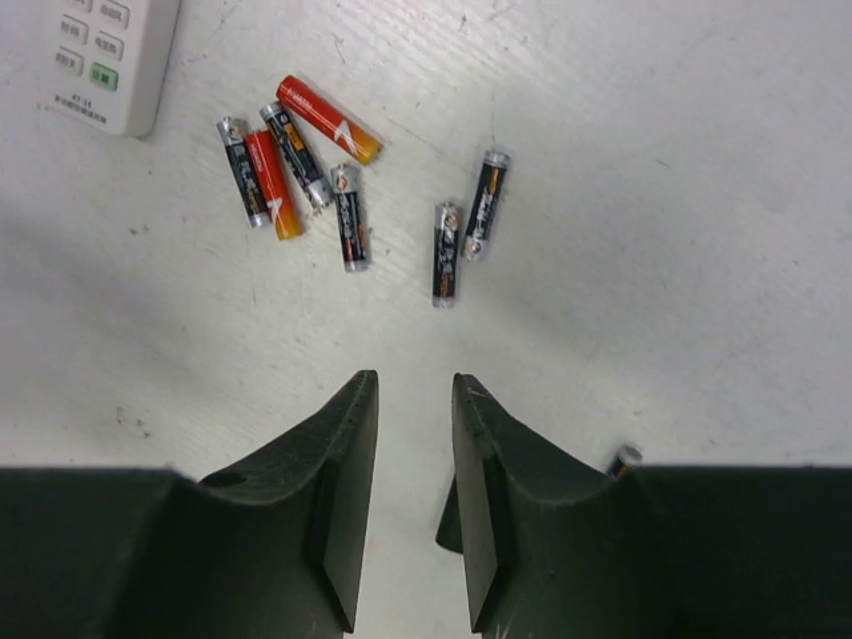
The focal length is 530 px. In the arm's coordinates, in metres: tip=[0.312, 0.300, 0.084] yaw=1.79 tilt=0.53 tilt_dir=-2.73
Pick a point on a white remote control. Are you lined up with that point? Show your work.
White remote control: at (108, 52)
Spot straight below the gripper: (434, 301)
Gap right in the image: about -0.118 m
Gap up in the image: about 0.093 m
Image right, in the arm's axes = (cos(yaw), sin(yaw)) = (cos(1.79), sin(1.79)) = (-0.217, 0.976)
Image up, in the arm's axes = (-sin(yaw), cos(yaw)) = (-0.976, -0.217)
Move = gap right * image right + gap up * image up = -0.118 * (-0.217, 0.976) + 0.093 * (-0.976, -0.217) = (-0.065, -0.135) m
New position = tip + move = (0.312, 0.300) + (-0.065, -0.135) = (0.247, 0.165) m
Length of the move = sqrt((-0.065)^2 + (-0.135)^2) = 0.150 m
Lined up (within 0.02 m)? 0.150 >= 0.02, so no
